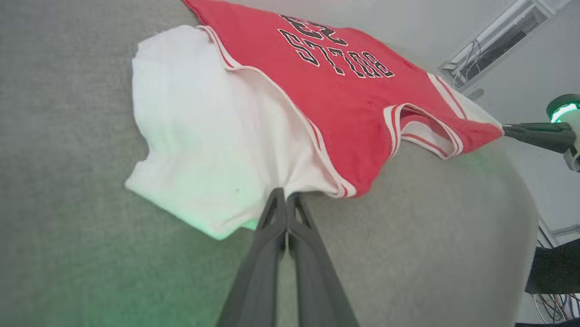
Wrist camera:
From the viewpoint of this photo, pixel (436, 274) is 19.2 cm away.
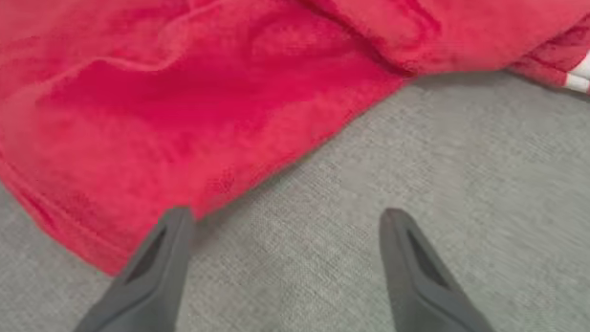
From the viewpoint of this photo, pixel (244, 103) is 18.9 cm away.
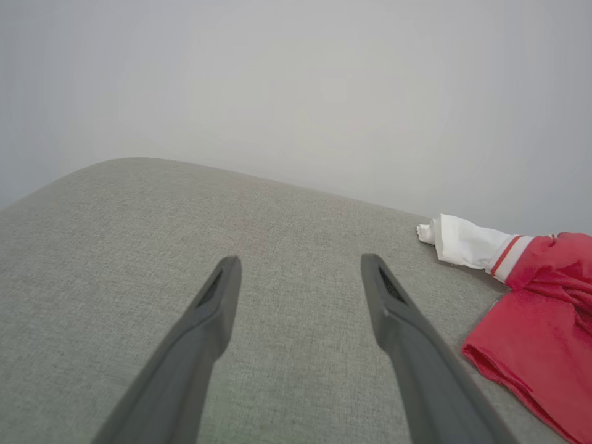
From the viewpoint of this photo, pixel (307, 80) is 47.3 cm away.
